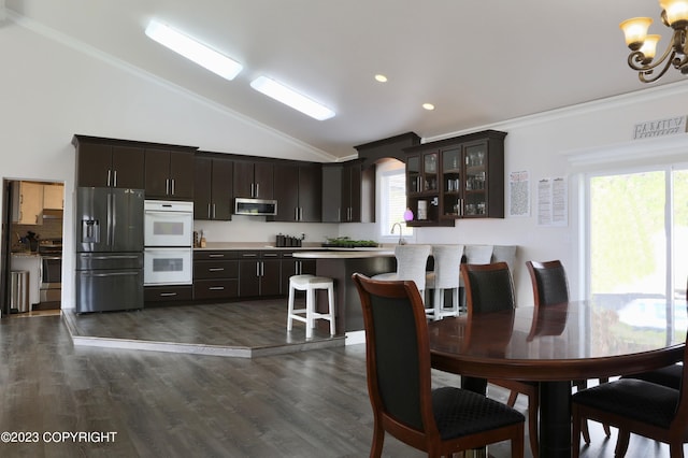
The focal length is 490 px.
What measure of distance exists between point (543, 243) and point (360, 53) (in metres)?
2.98

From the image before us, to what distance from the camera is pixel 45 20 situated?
6637 mm

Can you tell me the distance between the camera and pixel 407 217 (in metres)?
6.86

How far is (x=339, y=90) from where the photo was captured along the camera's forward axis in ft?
21.1

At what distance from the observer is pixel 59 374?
12.8ft

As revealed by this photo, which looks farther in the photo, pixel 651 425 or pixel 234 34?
pixel 234 34

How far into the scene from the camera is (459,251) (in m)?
5.43

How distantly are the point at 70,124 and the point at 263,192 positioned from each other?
302cm

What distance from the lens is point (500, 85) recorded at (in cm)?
527

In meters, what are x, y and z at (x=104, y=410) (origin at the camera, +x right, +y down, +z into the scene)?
(-1.53, 1.16, 3.11)

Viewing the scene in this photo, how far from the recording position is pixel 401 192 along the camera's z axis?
8.00 meters

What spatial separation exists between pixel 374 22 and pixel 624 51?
222 cm

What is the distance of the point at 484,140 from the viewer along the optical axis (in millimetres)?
6047

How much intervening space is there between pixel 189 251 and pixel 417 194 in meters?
3.45

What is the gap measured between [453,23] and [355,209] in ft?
14.4

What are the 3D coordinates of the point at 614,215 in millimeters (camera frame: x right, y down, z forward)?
(2811, -140, 5070)

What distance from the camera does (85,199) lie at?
643 centimetres

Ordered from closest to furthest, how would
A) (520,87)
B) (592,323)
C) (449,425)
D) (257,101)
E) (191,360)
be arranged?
(449,425) → (592,323) → (191,360) → (520,87) → (257,101)

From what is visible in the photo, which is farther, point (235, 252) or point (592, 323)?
point (235, 252)

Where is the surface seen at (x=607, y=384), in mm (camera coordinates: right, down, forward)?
(1204, 709, 2225)

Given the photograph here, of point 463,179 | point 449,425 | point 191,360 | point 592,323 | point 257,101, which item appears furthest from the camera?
point 257,101

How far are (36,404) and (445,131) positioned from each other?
18.4ft

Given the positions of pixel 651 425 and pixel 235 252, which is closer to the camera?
pixel 651 425
